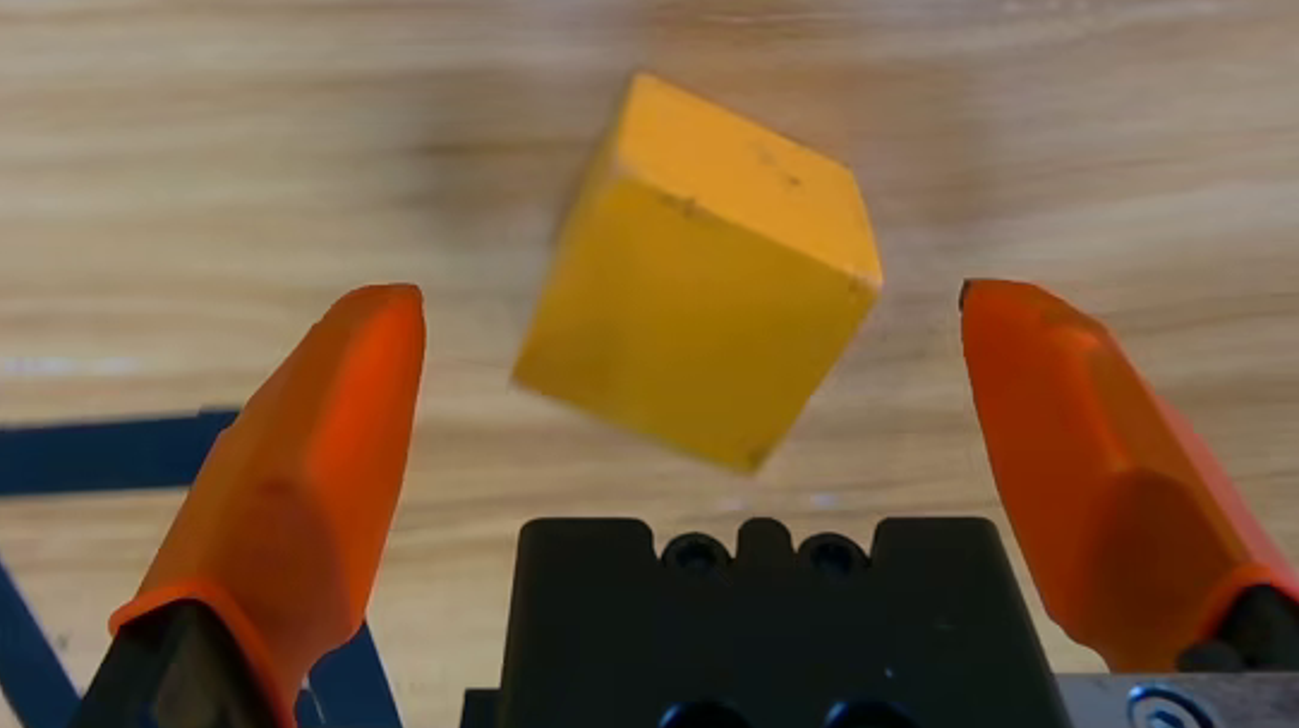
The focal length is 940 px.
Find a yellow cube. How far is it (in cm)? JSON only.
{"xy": [705, 300], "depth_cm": 12.5}
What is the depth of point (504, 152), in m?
0.160
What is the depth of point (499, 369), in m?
0.182
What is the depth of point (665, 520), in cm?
19.7
